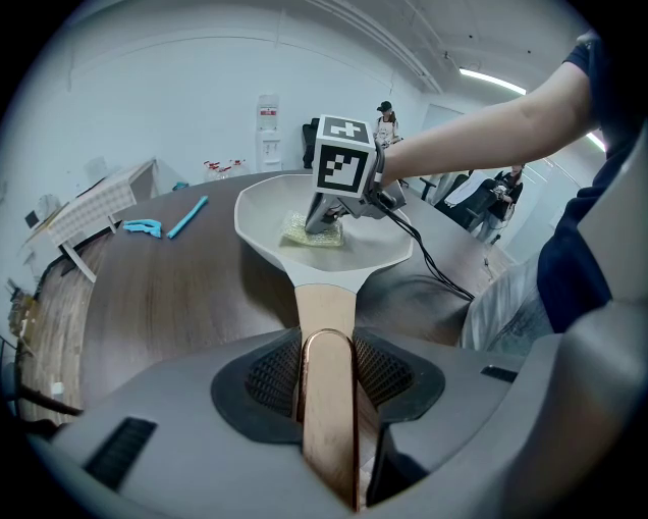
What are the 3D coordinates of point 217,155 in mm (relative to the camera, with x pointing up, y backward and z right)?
(1392, -1587, -1437)

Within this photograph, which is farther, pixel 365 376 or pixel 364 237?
pixel 364 237

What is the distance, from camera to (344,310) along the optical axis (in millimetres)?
112

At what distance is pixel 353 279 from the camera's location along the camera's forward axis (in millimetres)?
129

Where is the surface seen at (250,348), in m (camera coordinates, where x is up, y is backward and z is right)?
(-0.041, -0.061, -0.034)

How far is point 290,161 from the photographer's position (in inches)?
88.81

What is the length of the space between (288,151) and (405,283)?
2.670m

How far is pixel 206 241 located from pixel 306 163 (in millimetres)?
2386

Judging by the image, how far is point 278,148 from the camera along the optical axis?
6.183 feet

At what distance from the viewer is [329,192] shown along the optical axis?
187 millimetres

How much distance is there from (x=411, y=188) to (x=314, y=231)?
493.7cm

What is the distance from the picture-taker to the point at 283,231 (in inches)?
11.78

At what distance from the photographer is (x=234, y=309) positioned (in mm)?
196

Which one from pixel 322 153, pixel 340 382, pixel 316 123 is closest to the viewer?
pixel 340 382

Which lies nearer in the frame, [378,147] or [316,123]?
[378,147]

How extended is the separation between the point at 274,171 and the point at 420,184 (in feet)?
14.987

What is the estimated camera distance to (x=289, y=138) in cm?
200.1

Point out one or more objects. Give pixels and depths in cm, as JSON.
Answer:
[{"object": "copper-toned handle", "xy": [327, 305], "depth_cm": 11.3}]
